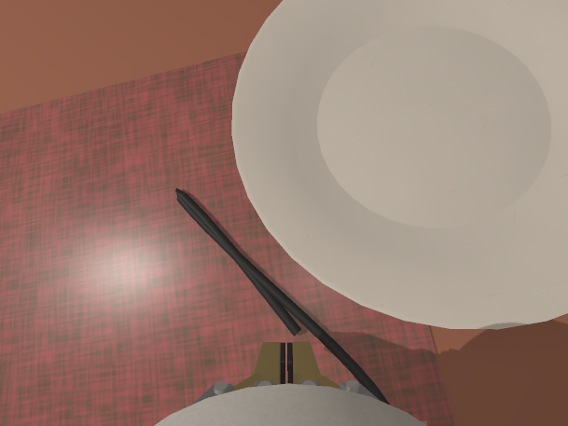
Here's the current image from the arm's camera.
Input: In terms of depth, which comes first from the camera: point (35,116) or point (295,273)?
Output: Point (295,273).
Input: Please report how much more distance separates the camera from point (18,102) than from point (528,156).
Output: Roughly 70mm.
Input: what is distance of the plate at pixel (423,146) to the camera
Output: Roughly 172mm.
Input: How far from the camera would you say point (10,371) is?
Output: Roughly 185mm.
Input: What margin of depth does point (32,412) have over point (449,271)?
Output: Roughly 30mm.
